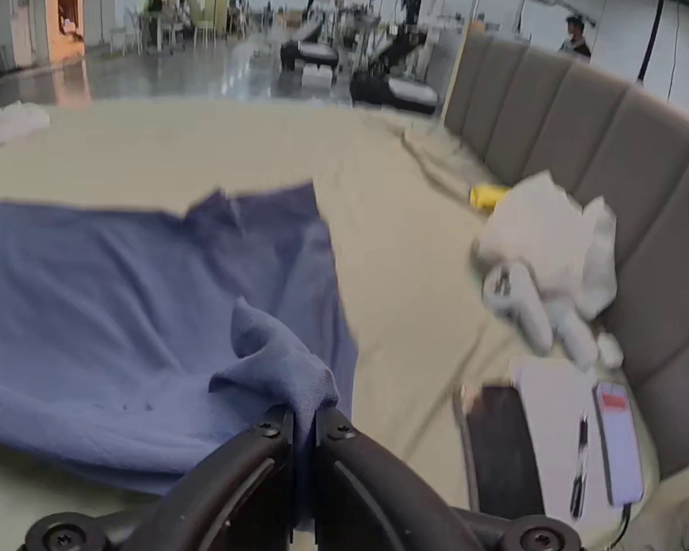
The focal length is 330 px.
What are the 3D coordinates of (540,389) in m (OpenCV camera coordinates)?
(0.231, 0.132, 0.330)

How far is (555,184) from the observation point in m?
0.539

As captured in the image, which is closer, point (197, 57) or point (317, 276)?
point (317, 276)

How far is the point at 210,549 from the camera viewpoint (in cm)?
4.6

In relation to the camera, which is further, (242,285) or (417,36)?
(417,36)

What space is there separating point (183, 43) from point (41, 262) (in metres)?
6.321

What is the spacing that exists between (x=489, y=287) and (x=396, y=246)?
145mm

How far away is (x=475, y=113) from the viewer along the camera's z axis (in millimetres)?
810

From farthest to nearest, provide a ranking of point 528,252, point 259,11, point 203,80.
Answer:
point 259,11 → point 203,80 → point 528,252

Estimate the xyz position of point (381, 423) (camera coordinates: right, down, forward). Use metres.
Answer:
(0.035, 0.134, 0.281)

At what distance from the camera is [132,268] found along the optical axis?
34.4 centimetres

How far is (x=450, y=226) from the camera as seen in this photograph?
541 mm

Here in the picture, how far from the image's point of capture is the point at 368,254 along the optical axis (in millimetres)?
449

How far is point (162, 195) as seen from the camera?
461mm

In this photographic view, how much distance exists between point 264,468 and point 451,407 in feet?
0.912

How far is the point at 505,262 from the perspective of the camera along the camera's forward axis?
43.4 cm

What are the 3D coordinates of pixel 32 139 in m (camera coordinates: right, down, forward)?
(-0.819, -0.363, 0.554)

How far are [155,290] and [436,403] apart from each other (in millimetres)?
325

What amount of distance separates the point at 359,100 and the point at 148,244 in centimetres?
241.4

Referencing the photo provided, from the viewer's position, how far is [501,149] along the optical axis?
70.3cm

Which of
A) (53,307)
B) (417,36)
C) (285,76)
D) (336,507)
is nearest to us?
(336,507)

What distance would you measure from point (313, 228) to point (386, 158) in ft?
1.157

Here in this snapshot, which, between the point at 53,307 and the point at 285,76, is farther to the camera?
the point at 285,76
